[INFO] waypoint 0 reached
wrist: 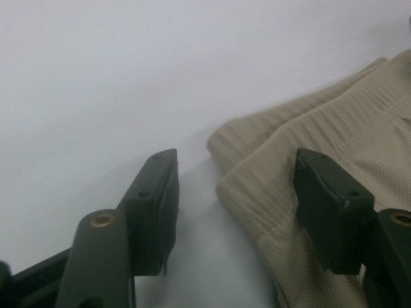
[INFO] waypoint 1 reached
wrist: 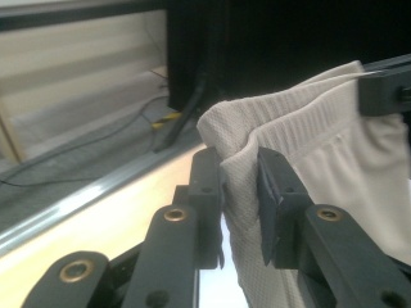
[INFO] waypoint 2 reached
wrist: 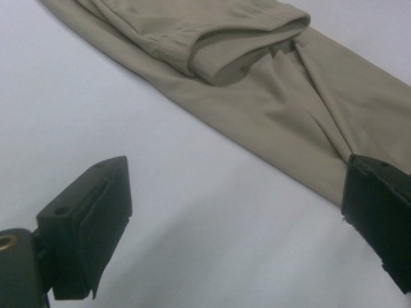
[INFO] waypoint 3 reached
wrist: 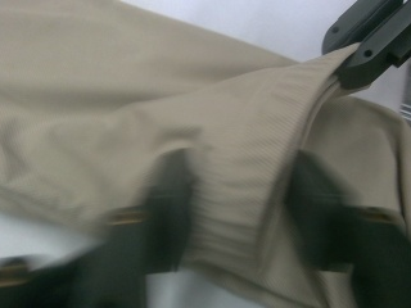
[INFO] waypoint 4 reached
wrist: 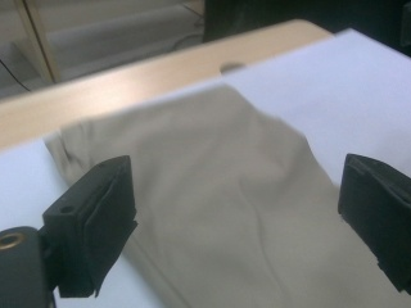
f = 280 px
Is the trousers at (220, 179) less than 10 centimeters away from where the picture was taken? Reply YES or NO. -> NO
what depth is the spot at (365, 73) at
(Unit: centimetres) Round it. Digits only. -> 39
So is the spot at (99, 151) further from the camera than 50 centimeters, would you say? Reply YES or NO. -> NO
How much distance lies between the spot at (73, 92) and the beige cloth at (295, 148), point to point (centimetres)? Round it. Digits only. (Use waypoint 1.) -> 147
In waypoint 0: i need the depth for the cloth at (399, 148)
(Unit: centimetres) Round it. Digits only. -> 11
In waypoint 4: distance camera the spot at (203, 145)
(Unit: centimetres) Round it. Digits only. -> 27
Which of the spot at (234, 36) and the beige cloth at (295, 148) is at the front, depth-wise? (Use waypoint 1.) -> beige cloth at (295, 148)
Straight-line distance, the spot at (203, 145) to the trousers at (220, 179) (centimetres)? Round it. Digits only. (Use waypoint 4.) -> 4
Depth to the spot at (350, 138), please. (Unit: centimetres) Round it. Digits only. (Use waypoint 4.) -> 29
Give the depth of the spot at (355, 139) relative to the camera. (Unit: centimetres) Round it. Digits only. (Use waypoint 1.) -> 16
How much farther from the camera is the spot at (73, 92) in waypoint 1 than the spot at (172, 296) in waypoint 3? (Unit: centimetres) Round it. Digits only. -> 129
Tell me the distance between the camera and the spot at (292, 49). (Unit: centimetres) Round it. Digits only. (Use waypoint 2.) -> 24
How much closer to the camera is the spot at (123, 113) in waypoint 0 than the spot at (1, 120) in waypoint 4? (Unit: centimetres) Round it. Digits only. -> 16
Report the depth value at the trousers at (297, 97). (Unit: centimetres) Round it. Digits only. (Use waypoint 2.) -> 20
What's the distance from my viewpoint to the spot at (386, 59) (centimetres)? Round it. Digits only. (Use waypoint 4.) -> 42
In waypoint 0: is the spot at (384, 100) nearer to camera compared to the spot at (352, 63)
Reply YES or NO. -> YES
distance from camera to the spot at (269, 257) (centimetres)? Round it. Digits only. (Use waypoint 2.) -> 13
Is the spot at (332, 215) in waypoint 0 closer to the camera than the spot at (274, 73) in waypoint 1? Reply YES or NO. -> YES
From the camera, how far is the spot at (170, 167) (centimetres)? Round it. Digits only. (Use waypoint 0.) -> 9
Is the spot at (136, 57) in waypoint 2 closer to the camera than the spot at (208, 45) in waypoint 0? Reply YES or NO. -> NO
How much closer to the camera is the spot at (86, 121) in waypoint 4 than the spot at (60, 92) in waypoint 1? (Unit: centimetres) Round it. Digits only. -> 107
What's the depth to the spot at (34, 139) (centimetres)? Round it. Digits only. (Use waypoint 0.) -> 12
